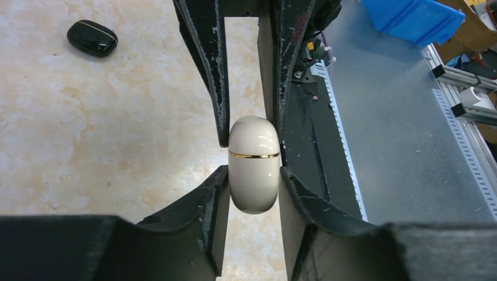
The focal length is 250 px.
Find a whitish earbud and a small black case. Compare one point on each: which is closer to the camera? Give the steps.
Whitish earbud: pixel (254, 143), depth ~ 10.4 cm
Small black case: pixel (92, 38), depth ~ 31.9 cm
Comparison: 10.4 < 31.9
Closer: whitish earbud
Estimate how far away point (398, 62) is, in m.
0.639
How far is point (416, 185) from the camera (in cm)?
46.0
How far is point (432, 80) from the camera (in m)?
0.669
